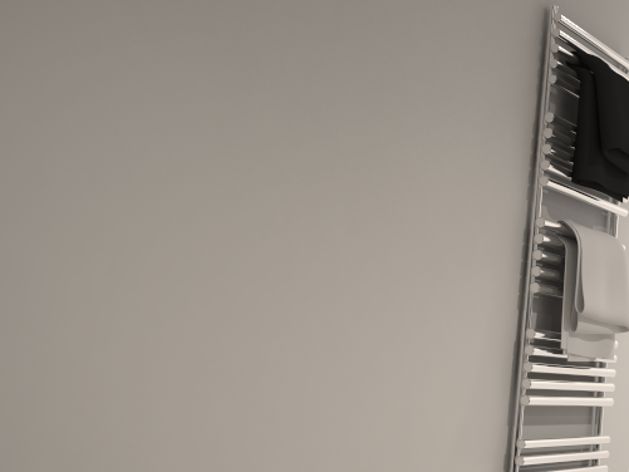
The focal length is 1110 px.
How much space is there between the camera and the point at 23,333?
132cm

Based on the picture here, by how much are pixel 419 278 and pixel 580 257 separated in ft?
1.77

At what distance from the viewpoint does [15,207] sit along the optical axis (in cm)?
130

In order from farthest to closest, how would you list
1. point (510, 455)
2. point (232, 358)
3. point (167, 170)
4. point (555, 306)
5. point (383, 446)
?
point (555, 306) > point (510, 455) > point (383, 446) > point (232, 358) > point (167, 170)

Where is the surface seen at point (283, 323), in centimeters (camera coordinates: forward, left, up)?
(171, 5, -13)

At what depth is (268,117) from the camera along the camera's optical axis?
1.66 m

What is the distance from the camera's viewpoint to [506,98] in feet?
7.48

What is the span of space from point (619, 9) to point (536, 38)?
489mm

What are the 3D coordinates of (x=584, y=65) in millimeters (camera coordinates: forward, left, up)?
(2488, -610, 385)

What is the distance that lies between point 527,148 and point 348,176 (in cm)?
67

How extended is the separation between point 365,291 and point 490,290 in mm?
450

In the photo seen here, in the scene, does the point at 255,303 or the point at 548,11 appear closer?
the point at 255,303

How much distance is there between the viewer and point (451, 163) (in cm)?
211

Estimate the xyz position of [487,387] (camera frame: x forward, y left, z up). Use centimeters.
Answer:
(226, -35, -31)

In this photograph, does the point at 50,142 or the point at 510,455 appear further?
the point at 510,455

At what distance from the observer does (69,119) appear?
1358 millimetres

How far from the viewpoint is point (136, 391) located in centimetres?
147

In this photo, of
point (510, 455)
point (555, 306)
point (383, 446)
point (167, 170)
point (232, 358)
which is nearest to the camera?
point (167, 170)

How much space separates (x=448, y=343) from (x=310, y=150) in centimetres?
57

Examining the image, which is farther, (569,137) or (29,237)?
(569,137)

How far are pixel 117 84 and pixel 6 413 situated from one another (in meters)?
0.43

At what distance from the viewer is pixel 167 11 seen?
4.87 ft

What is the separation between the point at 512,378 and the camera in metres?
2.35
